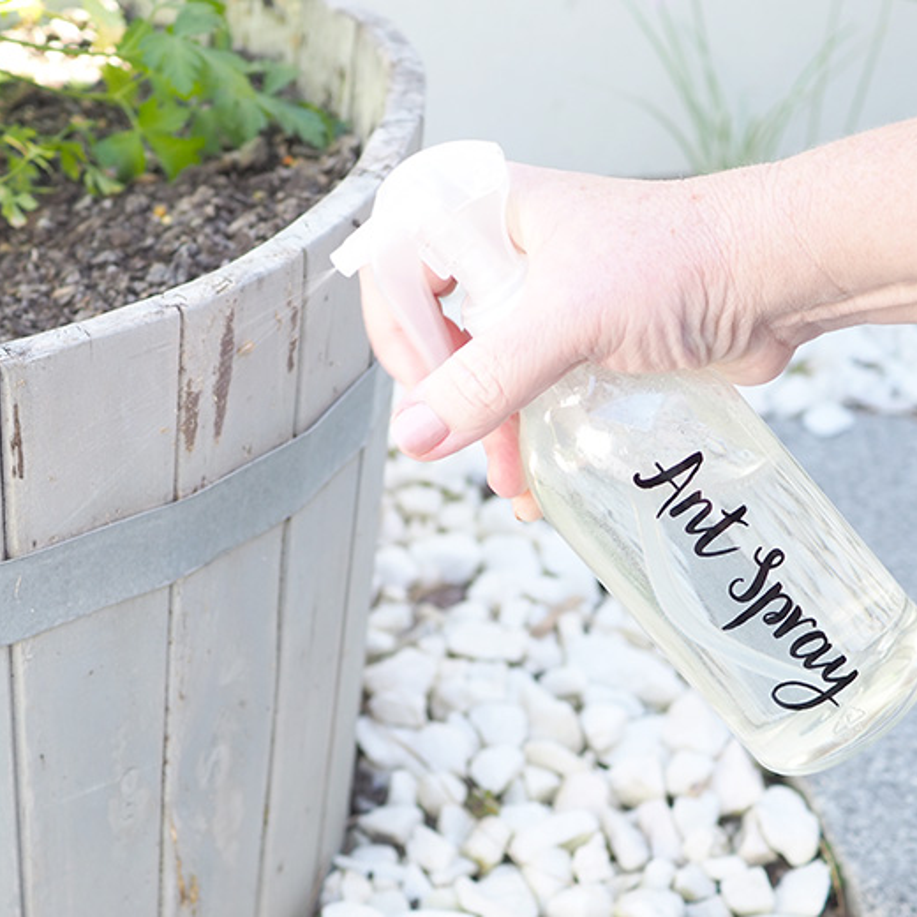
distance camera the white stone @ (789, 824)
Round it. Spell it out.
Answer: Eighty-eight centimetres.
How far does the white spray nozzle lie from the point of view of this shot? Round it. Spell it out.
Answer: Fifty-five centimetres.
What depth would a depth sensor at the camera report for the clear glass spray bottle @ (672, 496)? Round it. Spell it out.
Answer: Fifty-nine centimetres.
How far is the point at (469, 168) from where the picture was taken? Round it. Spell it out.
Answer: Fifty-five centimetres.
Range to the point at (120, 538)? Round it. Spell it out.
Answer: Sixty-two centimetres.
From where this photo was taken, how far away is the point at (164, 376)? Round it. Spell it out.
Answer: Sixty-one centimetres.
What is the depth value of the point at (783, 244)? Round it. Spell it out.
Answer: Fifty-seven centimetres.
How far from the clear glass spray bottle @ (672, 496) is the white spray nozzle @ (439, 238)? Round it. Spell it out.
Answer: Ten centimetres.
